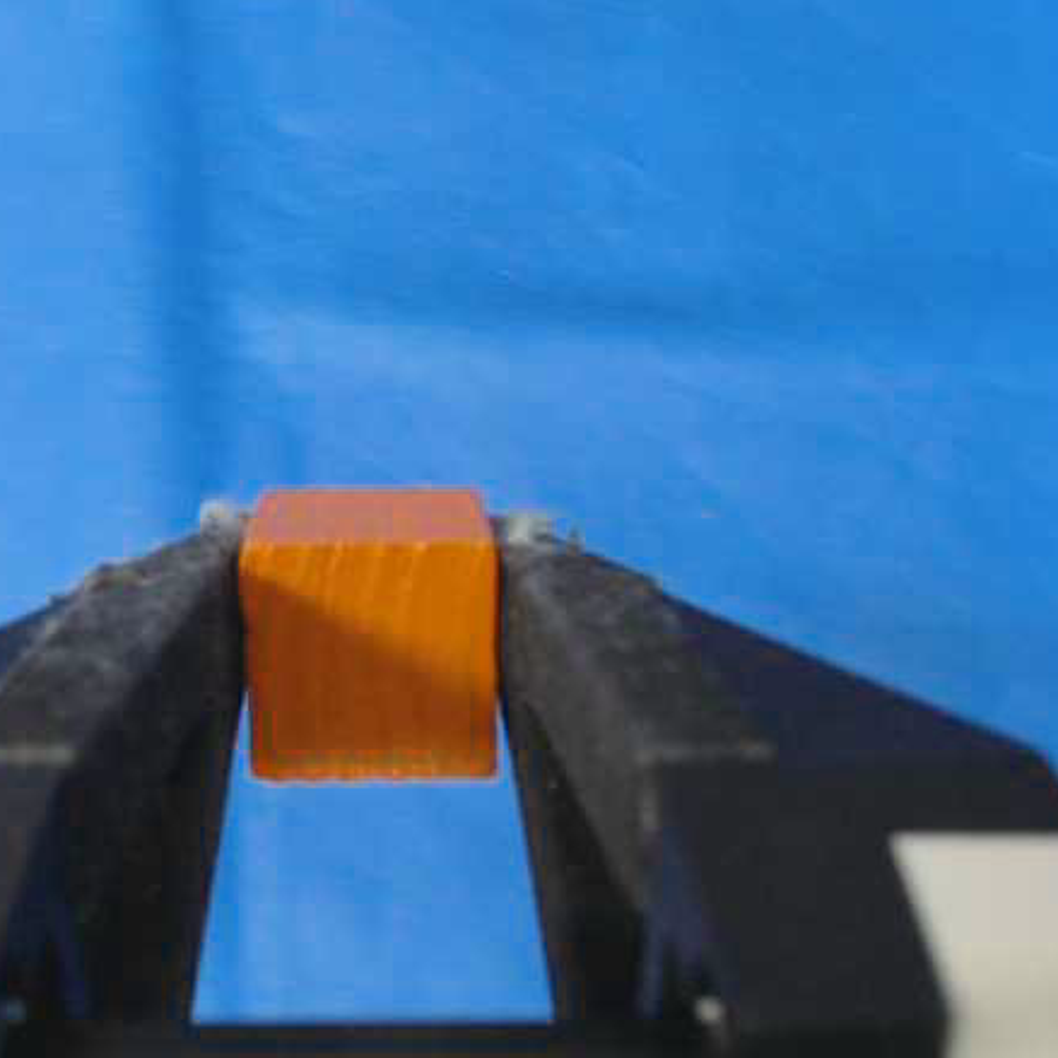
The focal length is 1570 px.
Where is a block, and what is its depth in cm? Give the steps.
Location: (369, 630)
Endpoints: (369, 490), (369, 779)
Span in the image = 779 − 490 = 289 px
Real span ≈ 2.9 cm
Depth = focal length × real span ÷ span in the image = 1570 × 2.9 ÷ 289 = 15.8 cm
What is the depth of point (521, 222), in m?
0.34
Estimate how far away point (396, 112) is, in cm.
33.6
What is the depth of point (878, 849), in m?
0.08
